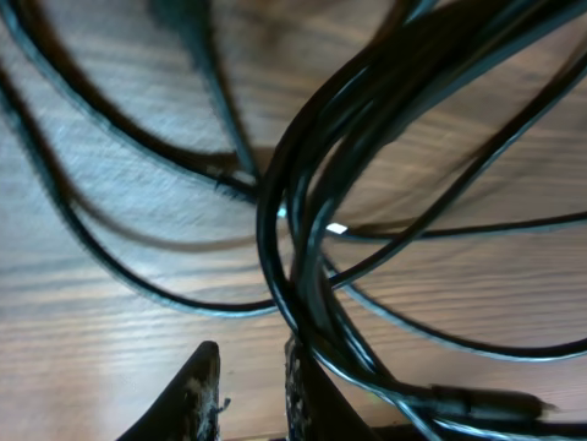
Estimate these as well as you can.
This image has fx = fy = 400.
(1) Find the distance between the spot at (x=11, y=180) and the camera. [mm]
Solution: By my estimate, the spot at (x=11, y=180) is 113 mm from the camera.
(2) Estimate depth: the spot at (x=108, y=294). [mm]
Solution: The photo places the spot at (x=108, y=294) at a depth of 157 mm.
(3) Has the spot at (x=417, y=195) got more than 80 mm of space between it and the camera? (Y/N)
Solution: Y.
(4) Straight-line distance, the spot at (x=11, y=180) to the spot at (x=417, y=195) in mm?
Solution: Taking depth into account, the spot at (x=11, y=180) and the spot at (x=417, y=195) are 142 mm apart.
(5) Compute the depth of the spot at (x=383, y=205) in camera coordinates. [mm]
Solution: Seen from the camera, the spot at (x=383, y=205) lies at a depth of 159 mm.
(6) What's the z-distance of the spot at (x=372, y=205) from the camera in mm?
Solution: Measured from the camera, the spot at (x=372, y=205) is 157 mm away.
